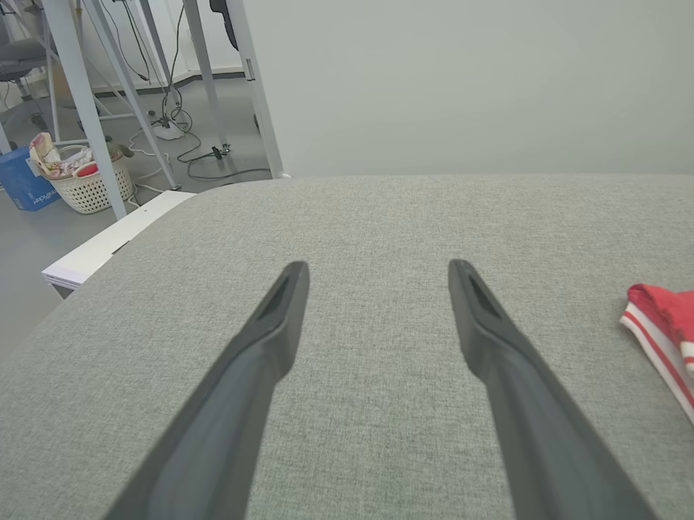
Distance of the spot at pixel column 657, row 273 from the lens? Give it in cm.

The camera is 22.2cm from the spot at pixel column 657, row 273.

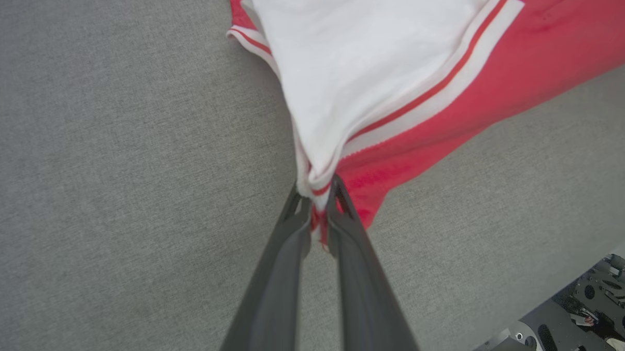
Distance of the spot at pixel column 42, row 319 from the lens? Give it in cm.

The camera is 14.8cm from the spot at pixel column 42, row 319.

